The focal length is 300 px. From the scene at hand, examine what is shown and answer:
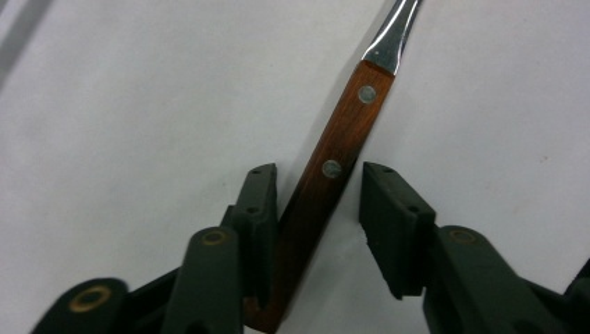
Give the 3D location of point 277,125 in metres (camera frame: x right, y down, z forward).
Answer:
(-0.006, -0.015, 0.107)

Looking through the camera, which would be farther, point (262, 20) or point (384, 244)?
point (262, 20)

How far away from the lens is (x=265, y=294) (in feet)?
0.22

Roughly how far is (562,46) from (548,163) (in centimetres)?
4.2

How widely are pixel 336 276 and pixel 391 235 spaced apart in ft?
0.14

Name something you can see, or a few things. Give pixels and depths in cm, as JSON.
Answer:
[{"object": "brown riveted handle", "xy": [327, 188], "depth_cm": 9.0}]

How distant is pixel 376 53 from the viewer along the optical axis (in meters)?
0.10

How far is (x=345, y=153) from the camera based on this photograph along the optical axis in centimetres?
8.9

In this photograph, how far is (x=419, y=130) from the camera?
107 millimetres

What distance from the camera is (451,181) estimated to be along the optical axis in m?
0.11

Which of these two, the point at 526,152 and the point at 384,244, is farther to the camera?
the point at 526,152

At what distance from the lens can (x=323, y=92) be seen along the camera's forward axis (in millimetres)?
107

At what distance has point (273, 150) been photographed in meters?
0.11

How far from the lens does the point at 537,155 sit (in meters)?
0.11

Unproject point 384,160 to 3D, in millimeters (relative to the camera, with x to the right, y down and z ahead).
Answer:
(32, -2, 108)

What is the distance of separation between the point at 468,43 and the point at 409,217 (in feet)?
0.25

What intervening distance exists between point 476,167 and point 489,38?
4.6 cm
